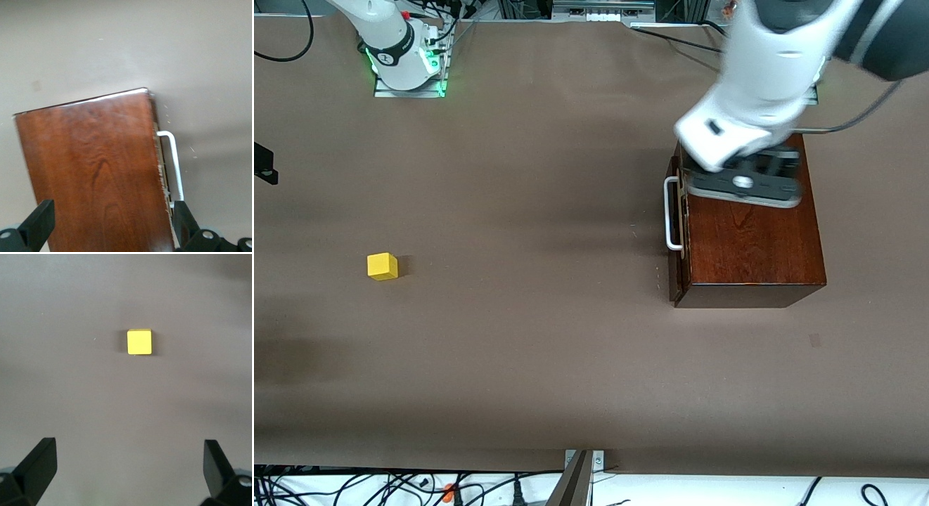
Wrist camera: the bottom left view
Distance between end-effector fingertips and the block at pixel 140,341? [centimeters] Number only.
37.0
